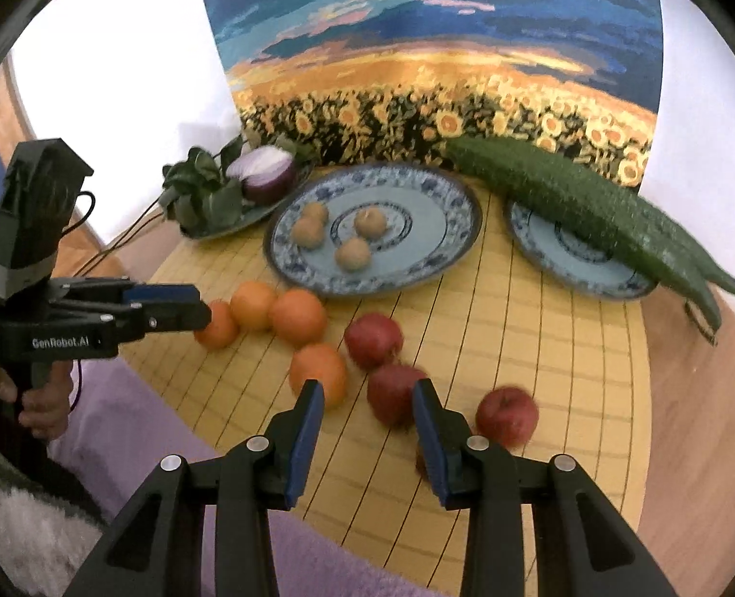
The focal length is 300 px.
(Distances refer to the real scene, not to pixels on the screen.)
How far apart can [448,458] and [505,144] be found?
243 millimetres

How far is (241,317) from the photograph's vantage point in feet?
0.59

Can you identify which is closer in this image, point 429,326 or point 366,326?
point 366,326

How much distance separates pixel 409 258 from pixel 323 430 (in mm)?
127

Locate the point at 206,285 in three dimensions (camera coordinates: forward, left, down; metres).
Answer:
(0.243, 0.147, -0.013)

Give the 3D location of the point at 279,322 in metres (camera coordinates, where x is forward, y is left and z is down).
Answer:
(0.167, 0.051, 0.014)

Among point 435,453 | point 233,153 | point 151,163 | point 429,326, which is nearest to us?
point 435,453

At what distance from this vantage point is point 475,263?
0.20m

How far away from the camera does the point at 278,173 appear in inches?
10.14

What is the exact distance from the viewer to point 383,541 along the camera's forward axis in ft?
0.35

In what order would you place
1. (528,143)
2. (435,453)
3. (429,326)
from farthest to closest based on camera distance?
(528,143)
(429,326)
(435,453)

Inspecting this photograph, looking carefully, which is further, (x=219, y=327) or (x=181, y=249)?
(x=181, y=249)

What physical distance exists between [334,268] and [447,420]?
0.15 m

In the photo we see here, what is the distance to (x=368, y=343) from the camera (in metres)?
0.15

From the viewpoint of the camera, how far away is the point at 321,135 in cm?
31.6

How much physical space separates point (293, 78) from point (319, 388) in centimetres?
33.1

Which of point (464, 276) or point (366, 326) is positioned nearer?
point (366, 326)

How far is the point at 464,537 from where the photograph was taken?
3.92 inches

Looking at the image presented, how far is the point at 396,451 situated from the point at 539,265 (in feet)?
0.49

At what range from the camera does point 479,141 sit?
21.7 cm

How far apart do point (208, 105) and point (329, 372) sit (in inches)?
18.40

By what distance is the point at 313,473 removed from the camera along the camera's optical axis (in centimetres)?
13.3

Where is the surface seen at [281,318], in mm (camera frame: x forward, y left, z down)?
(165, 49, 11)
